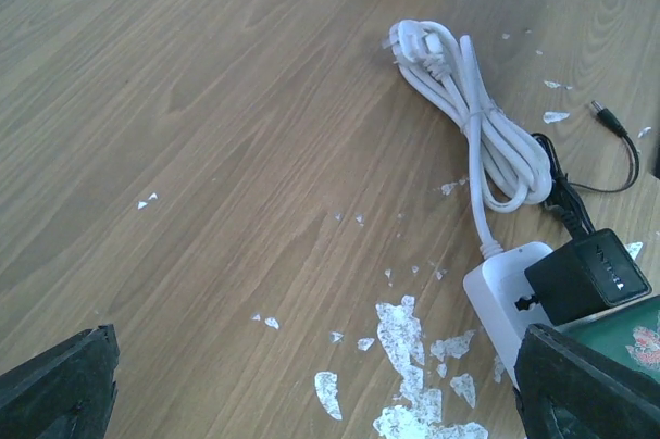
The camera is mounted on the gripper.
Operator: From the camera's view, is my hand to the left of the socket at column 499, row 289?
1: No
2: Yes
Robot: 2
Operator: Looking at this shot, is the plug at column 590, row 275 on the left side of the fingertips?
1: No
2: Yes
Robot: 1
